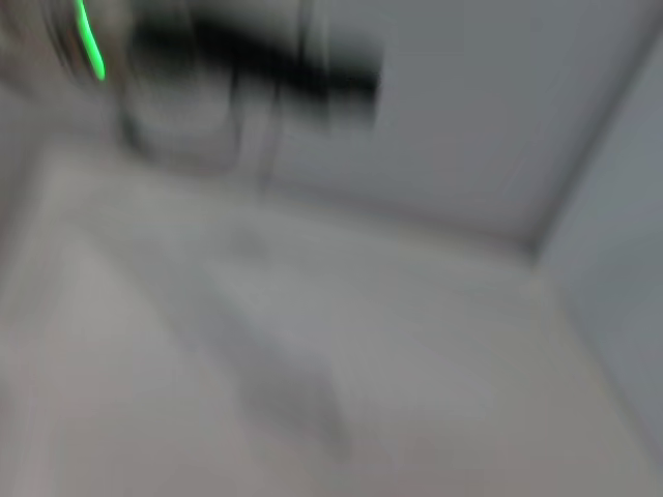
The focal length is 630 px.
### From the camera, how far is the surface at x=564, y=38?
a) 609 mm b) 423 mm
a) 609 mm

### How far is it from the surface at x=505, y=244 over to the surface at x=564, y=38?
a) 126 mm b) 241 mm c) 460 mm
b) 241 mm

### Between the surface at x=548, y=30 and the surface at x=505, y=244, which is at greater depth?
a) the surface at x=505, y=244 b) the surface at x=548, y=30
a) the surface at x=505, y=244

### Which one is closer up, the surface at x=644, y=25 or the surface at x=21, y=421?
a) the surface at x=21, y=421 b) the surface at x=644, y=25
a) the surface at x=21, y=421

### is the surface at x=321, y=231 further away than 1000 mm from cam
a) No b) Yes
a) No

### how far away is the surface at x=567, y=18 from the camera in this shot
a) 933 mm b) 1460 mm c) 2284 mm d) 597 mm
d) 597 mm

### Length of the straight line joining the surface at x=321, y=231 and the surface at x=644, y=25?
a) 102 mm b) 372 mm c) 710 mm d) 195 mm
b) 372 mm

